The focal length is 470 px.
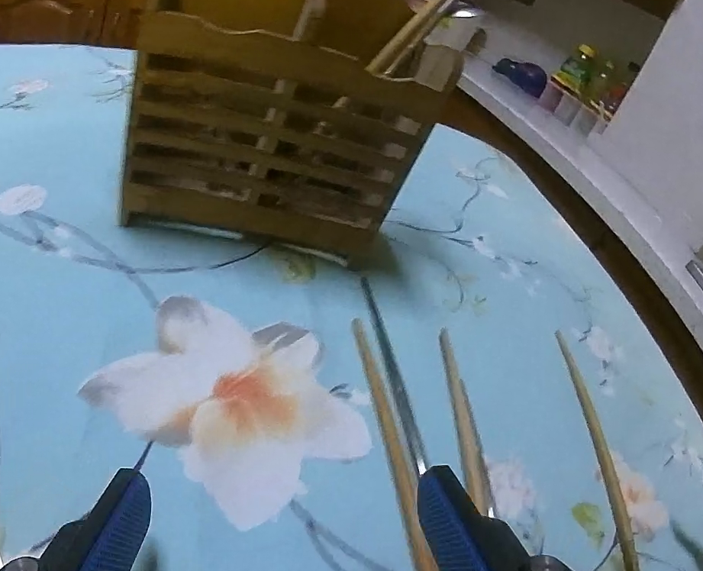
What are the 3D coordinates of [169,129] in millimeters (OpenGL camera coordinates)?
(-84, 77, -204)

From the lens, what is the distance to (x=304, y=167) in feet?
0.755

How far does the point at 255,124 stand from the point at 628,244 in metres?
0.512

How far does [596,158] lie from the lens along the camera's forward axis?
839 millimetres

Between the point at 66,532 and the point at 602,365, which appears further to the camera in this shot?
the point at 602,365

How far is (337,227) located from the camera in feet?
0.853

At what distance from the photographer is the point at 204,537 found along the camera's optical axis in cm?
13.1

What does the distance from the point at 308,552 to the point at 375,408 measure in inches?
3.00

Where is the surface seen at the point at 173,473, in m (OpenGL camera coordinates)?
(-0.060, -0.064, -0.144)

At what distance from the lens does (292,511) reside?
15.2cm

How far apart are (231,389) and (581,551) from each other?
0.189m

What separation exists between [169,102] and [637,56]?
134.5 cm

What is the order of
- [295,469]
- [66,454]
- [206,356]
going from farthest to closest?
1. [206,356]
2. [295,469]
3. [66,454]

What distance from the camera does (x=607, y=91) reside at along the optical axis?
3.555 feet

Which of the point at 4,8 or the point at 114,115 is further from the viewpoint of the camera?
the point at 4,8

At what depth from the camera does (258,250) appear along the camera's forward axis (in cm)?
25.4

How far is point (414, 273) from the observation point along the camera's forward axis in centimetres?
30.0

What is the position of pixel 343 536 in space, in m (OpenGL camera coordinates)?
(-0.001, -0.089, -0.152)

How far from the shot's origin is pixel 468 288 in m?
0.314

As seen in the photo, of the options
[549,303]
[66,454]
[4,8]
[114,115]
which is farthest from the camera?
[4,8]

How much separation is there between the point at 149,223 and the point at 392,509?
18.7 cm

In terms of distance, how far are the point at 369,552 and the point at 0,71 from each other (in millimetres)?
487

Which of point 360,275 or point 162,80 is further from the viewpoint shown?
point 360,275
